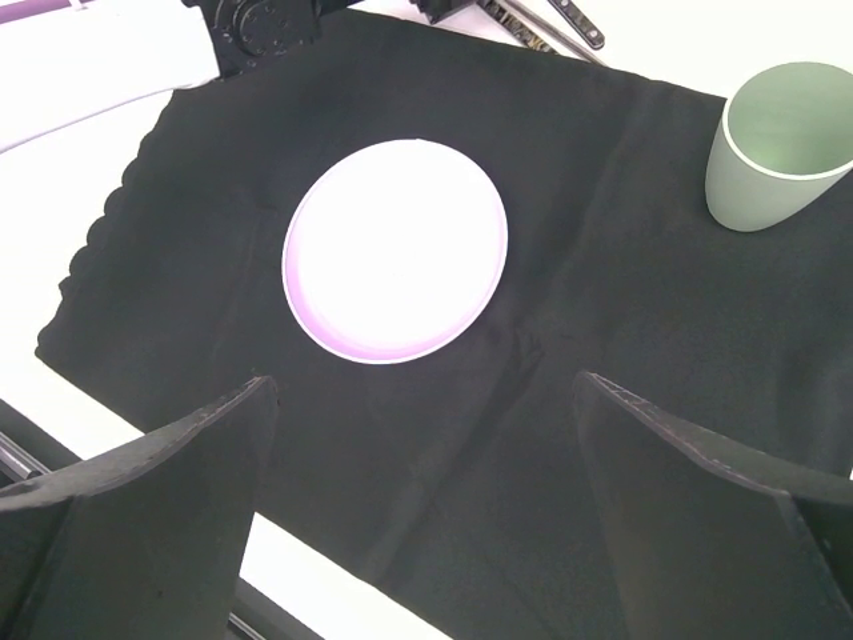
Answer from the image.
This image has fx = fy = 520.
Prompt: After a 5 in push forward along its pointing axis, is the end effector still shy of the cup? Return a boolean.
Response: true

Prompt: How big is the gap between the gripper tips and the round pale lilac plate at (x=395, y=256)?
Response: 12.4 in in a straight line.

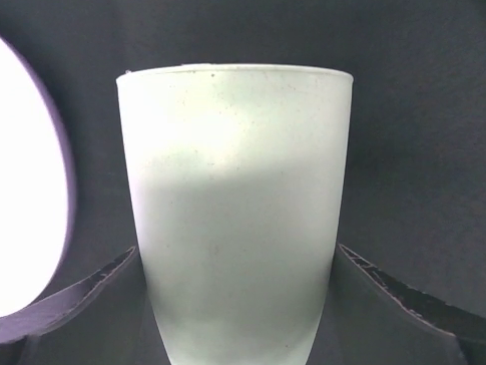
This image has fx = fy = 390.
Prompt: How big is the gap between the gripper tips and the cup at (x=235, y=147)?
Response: 2.5 in in a straight line.

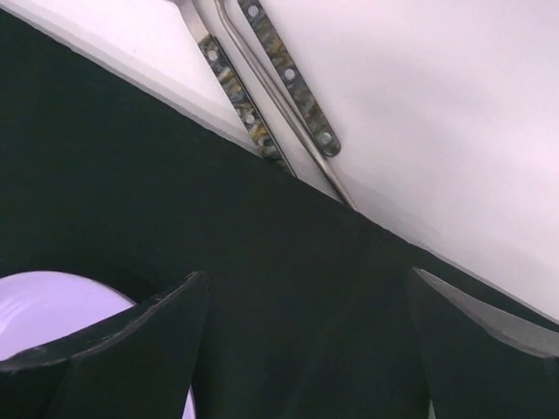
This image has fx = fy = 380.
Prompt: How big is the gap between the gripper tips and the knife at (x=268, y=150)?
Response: 4.7 in in a straight line.

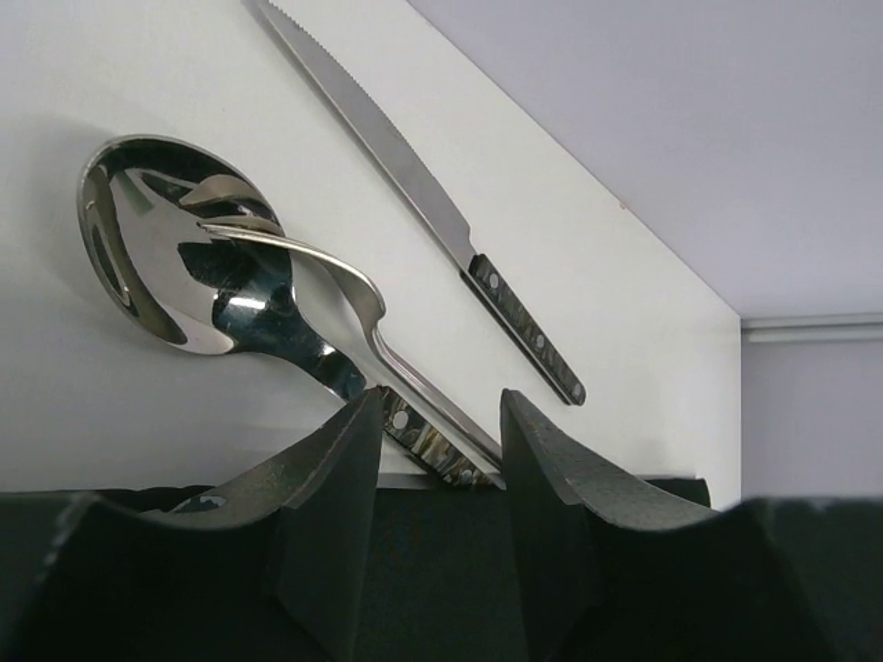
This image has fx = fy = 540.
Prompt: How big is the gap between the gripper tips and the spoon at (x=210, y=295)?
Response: 2.5 in in a straight line.

